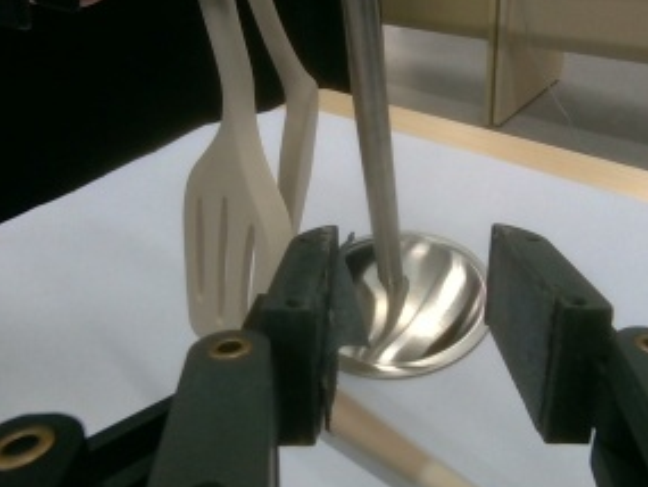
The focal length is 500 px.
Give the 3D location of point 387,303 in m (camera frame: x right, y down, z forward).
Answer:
(0.046, 0.043, 0.354)

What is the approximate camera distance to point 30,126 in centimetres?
77.0

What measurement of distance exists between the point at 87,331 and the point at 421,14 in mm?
1745

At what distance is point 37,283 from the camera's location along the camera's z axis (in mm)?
446

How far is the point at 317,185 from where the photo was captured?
1.648 ft

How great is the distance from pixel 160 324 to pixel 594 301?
35.8cm

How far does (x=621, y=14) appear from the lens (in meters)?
1.417

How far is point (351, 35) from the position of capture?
247mm

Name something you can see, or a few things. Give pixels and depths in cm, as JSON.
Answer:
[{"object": "steel pole", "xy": [371, 130], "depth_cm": 27.6}]

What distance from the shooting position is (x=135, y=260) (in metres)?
0.451

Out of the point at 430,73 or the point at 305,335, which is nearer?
the point at 305,335

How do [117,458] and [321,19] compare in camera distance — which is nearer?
[117,458]

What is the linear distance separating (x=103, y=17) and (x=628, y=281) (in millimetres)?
788

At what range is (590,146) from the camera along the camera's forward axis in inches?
69.33

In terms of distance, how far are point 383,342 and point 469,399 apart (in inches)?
2.64

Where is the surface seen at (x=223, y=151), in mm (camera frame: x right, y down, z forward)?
(-40, -38, 207)

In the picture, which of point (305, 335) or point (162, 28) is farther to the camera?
point (162, 28)

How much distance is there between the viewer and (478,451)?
0.877ft
